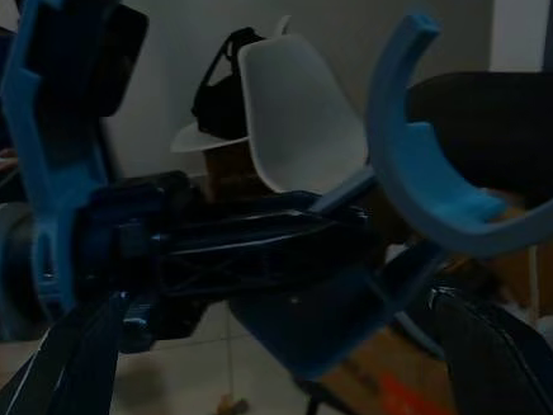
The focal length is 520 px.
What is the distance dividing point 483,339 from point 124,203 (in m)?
0.111

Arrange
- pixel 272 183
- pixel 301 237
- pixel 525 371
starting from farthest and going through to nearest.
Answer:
pixel 272 183 > pixel 301 237 > pixel 525 371

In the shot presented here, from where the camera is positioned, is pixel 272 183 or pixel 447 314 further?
pixel 272 183

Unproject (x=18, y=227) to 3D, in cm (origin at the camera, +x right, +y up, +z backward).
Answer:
(-9.3, -0.7, -18.0)

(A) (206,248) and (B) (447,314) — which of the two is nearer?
(B) (447,314)

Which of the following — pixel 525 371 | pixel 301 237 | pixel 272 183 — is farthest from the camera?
pixel 272 183

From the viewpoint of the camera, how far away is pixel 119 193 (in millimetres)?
162

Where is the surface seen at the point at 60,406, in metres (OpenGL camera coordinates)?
(-0.031, -0.028, -0.070)

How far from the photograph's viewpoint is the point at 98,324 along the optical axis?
0.088 metres

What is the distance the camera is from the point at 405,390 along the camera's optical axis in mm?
504

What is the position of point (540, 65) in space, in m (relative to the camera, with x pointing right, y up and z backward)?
(0.379, 0.204, -0.780)

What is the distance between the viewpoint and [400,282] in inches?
6.26

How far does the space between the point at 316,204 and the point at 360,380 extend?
46.3 cm

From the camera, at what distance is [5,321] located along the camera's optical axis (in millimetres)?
178

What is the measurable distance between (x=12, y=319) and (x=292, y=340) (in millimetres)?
101

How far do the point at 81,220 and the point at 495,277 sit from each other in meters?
0.642

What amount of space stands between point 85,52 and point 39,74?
15 mm

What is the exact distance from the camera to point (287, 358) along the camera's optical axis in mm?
174

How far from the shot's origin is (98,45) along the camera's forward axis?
0.518 feet

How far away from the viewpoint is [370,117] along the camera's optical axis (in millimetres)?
129

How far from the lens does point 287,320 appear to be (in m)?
0.168

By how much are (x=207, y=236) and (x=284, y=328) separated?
0.141ft

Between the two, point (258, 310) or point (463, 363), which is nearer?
point (463, 363)
